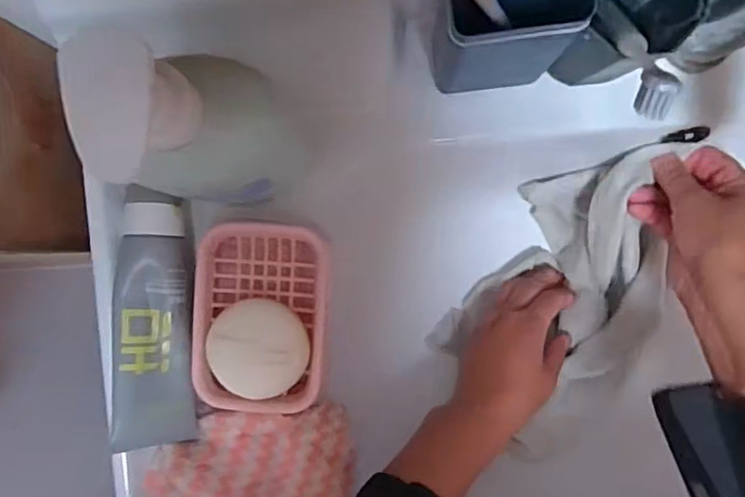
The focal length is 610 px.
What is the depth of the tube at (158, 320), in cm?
40.1
